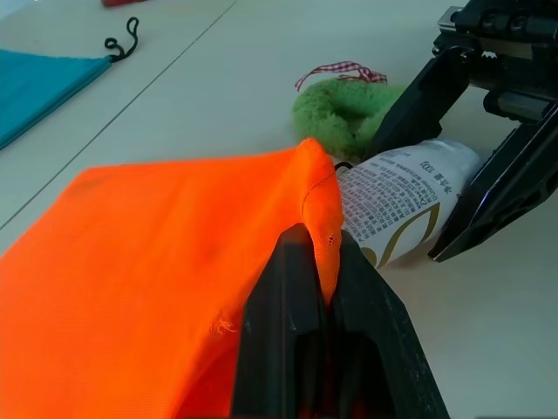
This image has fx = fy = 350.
The distance from the camera to the spot at pixel (26, 302) is 6.7 in.
Seen from the camera, the spot at pixel (316, 181) lies at a depth of 3.6 in.
The straight-line distance between the spot at pixel (441, 106) and the spot at pixel (147, 228) is 6.3 in.
